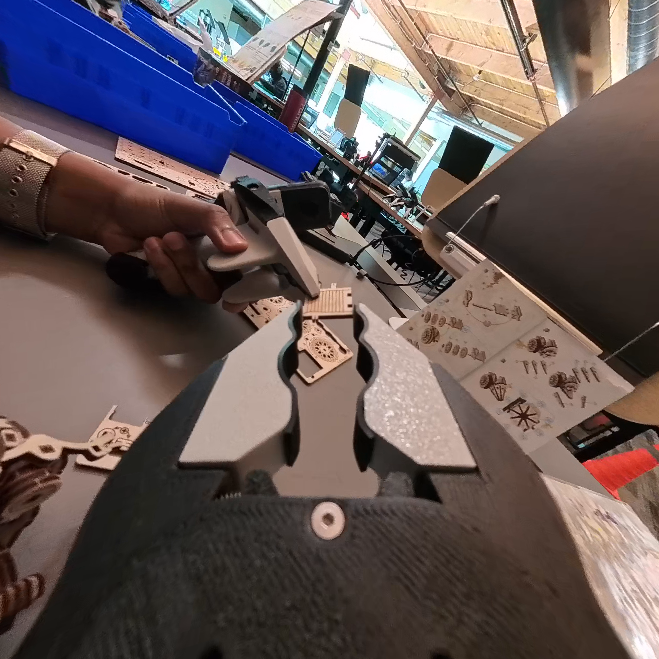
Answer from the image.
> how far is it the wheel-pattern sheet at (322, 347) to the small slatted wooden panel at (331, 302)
0.144 m
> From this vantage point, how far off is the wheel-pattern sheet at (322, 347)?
0.299 m
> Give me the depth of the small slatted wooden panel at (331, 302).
0.159 m
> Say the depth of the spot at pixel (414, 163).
2.035 m
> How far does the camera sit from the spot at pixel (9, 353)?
0.147 m
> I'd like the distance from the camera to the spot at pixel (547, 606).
0.041 m
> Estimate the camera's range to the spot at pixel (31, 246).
0.201 m
